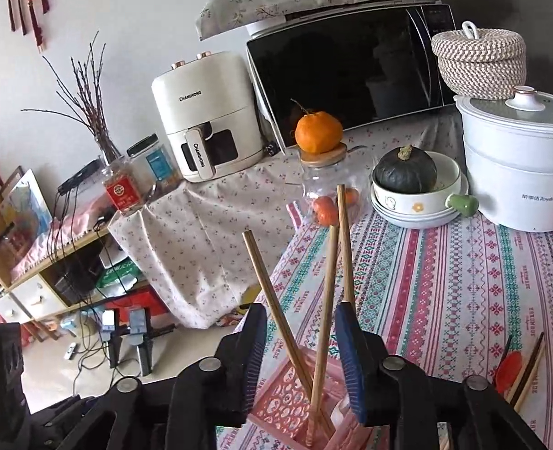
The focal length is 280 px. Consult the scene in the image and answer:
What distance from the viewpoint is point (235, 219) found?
719 millimetres

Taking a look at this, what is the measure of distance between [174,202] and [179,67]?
0.33 meters

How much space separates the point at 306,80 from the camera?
0.50 meters

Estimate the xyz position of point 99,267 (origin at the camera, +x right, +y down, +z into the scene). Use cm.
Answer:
(-66.5, 14.7, 89.2)

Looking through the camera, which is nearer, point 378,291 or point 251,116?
point 378,291

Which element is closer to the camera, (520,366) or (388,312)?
(520,366)

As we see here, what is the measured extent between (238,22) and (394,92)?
13.62 inches

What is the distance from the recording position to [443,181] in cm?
38.9

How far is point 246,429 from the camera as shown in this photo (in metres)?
0.26

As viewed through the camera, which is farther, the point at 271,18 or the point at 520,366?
the point at 271,18

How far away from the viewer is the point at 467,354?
0.23 meters

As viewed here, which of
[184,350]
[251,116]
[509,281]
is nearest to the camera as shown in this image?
[509,281]

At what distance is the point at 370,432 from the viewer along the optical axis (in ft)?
0.68

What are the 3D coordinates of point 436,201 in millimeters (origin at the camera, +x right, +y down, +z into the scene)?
(231, -37, 362)

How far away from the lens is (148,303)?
0.91 metres

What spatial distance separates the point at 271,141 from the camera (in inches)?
26.60

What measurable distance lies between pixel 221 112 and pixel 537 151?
0.60 meters

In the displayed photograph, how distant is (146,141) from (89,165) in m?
0.44

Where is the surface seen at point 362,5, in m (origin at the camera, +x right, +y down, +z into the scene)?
(0.154, -0.436, 0.411)

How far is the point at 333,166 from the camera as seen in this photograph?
461mm

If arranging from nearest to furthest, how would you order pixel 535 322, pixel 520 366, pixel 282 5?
pixel 520 366 < pixel 535 322 < pixel 282 5

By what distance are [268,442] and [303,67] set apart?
0.59 m

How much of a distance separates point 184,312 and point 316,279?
1.816 feet
